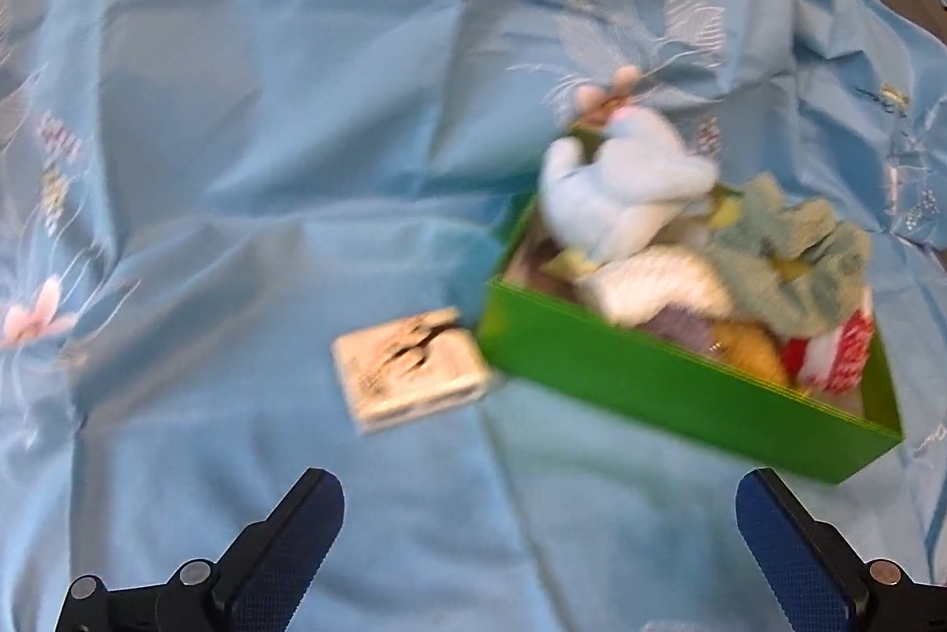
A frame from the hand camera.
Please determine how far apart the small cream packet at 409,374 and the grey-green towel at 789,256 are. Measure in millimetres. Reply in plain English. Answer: The estimated distance from the grey-green towel at 789,256 to the small cream packet at 409,374 is 216 millimetres.
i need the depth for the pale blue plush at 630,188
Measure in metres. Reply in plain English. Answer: Along the camera's viewing axis, the pale blue plush at 630,188 is 0.246 metres out.
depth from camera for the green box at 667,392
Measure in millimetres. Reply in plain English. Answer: Relative to the camera, the green box at 667,392 sits at a depth of 246 millimetres.
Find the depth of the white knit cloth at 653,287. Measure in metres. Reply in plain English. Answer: The white knit cloth at 653,287 has a depth from the camera of 0.239 metres.
